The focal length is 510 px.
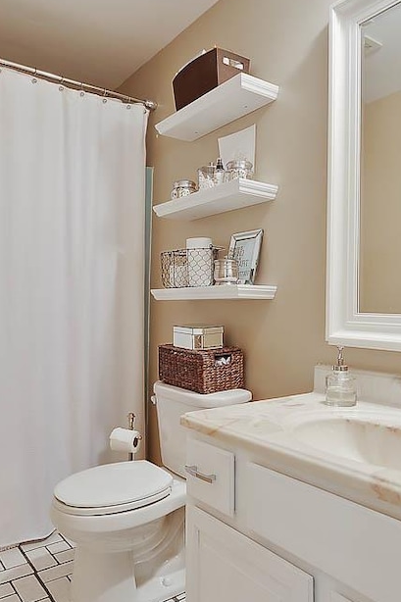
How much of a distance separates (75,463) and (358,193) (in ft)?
5.45

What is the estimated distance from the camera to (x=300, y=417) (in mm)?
1208

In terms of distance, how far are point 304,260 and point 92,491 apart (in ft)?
3.36

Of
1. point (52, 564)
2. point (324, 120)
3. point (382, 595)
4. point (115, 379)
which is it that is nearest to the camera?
point (382, 595)

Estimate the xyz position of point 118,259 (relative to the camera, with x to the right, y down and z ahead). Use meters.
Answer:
(-0.39, -0.19, 2.43)

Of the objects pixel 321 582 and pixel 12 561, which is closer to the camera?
pixel 321 582

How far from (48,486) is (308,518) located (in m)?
1.63

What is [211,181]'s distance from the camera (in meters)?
1.88

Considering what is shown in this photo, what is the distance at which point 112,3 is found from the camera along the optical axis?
2109 mm

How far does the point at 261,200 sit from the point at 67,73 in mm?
1521

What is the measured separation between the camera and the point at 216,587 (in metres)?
1.10

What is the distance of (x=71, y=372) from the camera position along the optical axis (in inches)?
89.5

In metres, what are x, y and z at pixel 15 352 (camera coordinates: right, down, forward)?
(-0.78, 0.22, 2.14)

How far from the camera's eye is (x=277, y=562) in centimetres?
94

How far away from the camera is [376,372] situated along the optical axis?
4.46 ft

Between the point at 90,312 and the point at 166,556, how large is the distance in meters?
1.10

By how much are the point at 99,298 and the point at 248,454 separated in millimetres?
1488

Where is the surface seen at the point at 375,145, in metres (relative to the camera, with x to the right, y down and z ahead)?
(0.48, -0.42, 1.41)

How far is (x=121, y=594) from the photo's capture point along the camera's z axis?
1.64 metres

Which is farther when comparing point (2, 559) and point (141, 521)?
point (2, 559)

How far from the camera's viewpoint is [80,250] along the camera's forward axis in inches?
91.6

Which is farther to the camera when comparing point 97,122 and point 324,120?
point 97,122

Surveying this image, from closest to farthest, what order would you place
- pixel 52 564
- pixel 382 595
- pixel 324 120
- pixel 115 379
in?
pixel 382 595 → pixel 324 120 → pixel 52 564 → pixel 115 379
